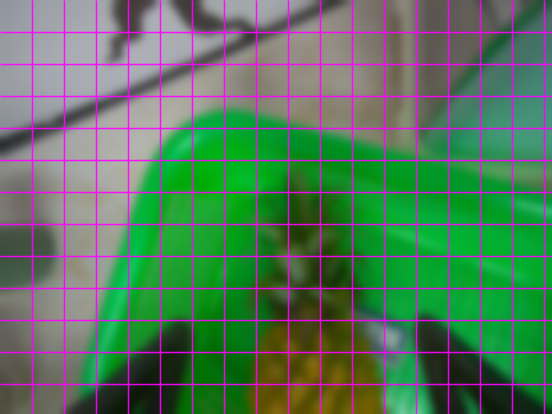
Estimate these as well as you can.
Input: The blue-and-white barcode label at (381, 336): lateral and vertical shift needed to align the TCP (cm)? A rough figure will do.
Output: right by 7 cm, down by 11 cm
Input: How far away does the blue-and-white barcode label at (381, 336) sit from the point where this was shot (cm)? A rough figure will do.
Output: 21 cm
